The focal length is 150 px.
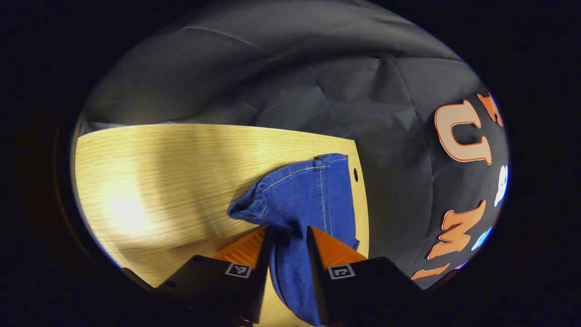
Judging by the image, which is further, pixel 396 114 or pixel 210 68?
pixel 396 114

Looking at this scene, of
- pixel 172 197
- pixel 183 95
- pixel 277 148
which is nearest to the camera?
pixel 172 197

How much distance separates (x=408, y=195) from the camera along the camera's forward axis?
49.5 cm

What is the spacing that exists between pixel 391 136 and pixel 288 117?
0.494 m

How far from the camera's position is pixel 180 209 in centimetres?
8.1

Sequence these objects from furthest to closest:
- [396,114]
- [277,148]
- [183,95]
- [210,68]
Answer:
1. [396,114]
2. [183,95]
3. [210,68]
4. [277,148]

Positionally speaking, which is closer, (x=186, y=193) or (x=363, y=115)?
(x=186, y=193)

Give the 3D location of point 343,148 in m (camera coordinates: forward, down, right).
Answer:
(0.440, -0.069, 0.164)

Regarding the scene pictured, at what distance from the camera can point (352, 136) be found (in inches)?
25.69

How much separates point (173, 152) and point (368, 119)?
0.700 metres

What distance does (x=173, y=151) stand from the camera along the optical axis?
3.34 inches

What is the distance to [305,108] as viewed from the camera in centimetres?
62.6

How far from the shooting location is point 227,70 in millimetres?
351

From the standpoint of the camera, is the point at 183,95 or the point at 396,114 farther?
the point at 396,114

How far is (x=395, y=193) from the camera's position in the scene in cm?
54.6

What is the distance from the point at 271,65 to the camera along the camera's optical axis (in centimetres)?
40.0

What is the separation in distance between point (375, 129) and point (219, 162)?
66.5 cm

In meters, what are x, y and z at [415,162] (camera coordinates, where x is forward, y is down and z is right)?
(0.461, -0.024, 0.532)

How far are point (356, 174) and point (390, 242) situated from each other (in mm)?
514

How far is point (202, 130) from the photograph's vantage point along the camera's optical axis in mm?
108

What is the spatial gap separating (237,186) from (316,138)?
20.8cm

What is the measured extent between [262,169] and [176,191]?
9.4cm

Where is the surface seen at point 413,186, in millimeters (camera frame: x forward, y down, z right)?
(475, 97, 543)
